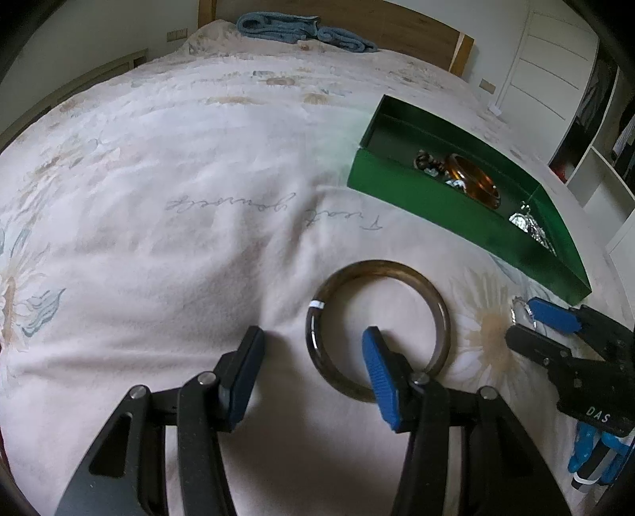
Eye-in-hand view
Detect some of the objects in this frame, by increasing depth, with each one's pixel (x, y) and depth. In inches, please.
1. brown bangle bracelet: [319, 357]; 3.8 in
2. green box: [382, 168]; 5.9 in
3. brown bangle bracelet: [479, 186]; 7.4 in

